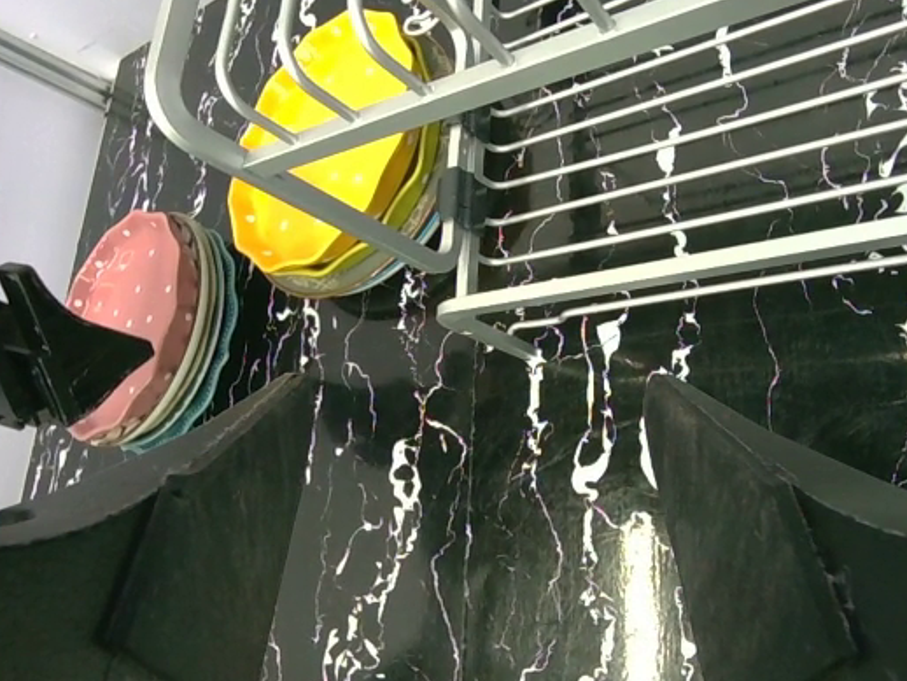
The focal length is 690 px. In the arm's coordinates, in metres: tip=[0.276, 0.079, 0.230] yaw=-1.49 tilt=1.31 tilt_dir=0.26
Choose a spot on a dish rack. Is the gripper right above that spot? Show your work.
Dish rack: at (596, 20)
Where the gripper would land: (754, 484)
Offset right in the picture ≈ 0.035 m, ignoring height (the point only appears left of the landing spot because of the viewpoint)
Offset up in the picture ≈ 0.083 m
Picture right, in the arm's axes = (cos(yaw), sin(yaw)) = (cos(-1.49), sin(-1.49)) = (0.081, -0.997)
Picture up, in the arm's axes = (-sin(yaw), cos(yaw)) = (0.997, 0.081)
Move = offset right · picture right + offset up · picture up = 0.035 · (0.081, -0.997) + 0.083 · (0.997, 0.081) = (0.086, -0.028) m
New position = tip + move = (0.276, 0.079) + (0.086, -0.028) = (0.362, 0.051) m
Length of the move = √(0.086² + (-0.028)²) = 0.090 m
Lined up (within 0.02 m)? 0.090 ≥ 0.02, so no
